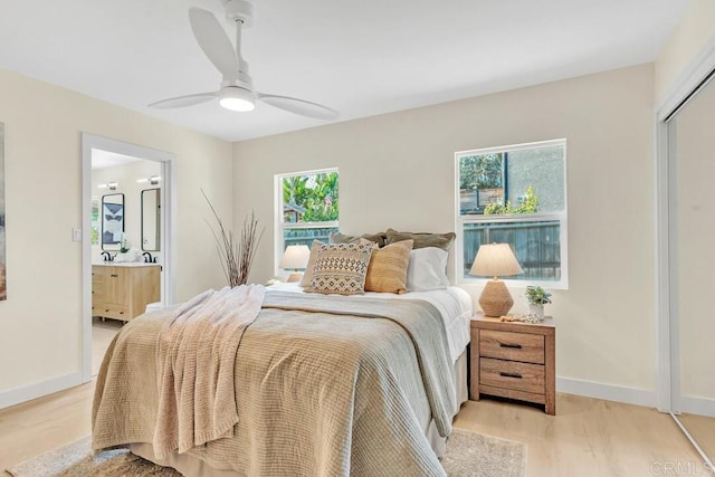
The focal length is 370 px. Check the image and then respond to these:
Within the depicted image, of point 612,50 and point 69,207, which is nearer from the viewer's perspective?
point 612,50

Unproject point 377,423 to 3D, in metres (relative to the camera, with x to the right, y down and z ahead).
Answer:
(0.07, 0.65, 1.30)

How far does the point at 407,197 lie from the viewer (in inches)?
135

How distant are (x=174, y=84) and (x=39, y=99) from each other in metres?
1.01

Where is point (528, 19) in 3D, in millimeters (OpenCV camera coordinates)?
(961, -1227, 2074)

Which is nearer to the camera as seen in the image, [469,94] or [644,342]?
[644,342]

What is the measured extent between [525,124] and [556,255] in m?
1.08

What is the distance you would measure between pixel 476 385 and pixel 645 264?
1454mm

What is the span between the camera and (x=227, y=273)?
441cm

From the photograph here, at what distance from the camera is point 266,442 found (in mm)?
1410

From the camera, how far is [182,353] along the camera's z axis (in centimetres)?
163

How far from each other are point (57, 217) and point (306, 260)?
2034 mm

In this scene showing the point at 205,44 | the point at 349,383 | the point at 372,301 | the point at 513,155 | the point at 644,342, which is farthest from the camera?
the point at 513,155

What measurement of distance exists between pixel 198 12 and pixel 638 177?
9.53 ft

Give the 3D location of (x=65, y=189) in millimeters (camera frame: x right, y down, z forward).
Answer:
(-2353, -396, 2980)

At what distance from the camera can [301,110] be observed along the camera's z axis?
90.4 inches

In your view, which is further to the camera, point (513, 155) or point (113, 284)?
point (113, 284)

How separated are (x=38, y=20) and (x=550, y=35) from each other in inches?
115

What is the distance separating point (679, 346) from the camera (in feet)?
7.67

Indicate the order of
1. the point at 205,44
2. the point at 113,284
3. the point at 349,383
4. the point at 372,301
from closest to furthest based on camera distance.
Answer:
the point at 349,383 → the point at 205,44 → the point at 372,301 → the point at 113,284

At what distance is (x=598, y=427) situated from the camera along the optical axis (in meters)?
2.27

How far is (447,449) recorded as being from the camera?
1.99 m

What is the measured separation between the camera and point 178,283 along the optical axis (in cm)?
386
